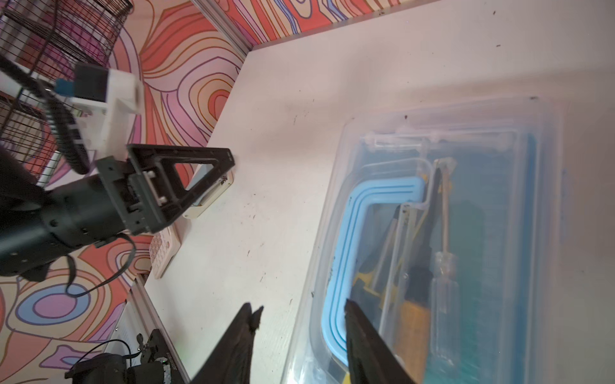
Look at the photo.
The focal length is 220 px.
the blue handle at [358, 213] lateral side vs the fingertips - Right
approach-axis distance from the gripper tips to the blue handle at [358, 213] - 8 centimetres
